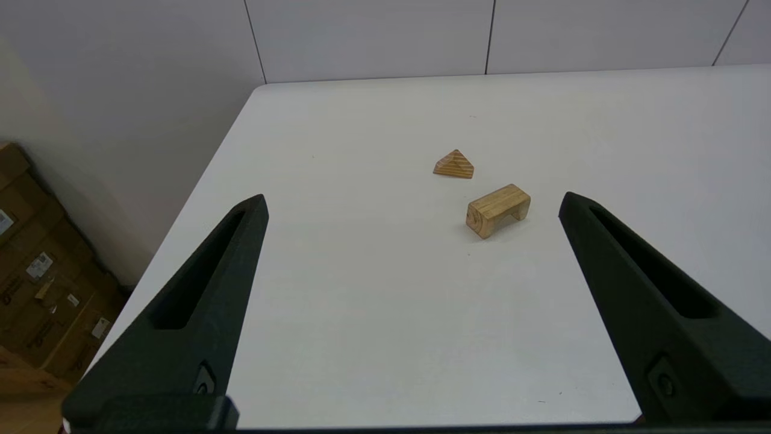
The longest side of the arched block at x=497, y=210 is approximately 6.8 centimetres.
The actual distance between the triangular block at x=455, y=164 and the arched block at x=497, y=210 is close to 11.4 centimetres.
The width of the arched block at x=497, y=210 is 3.3 centimetres.
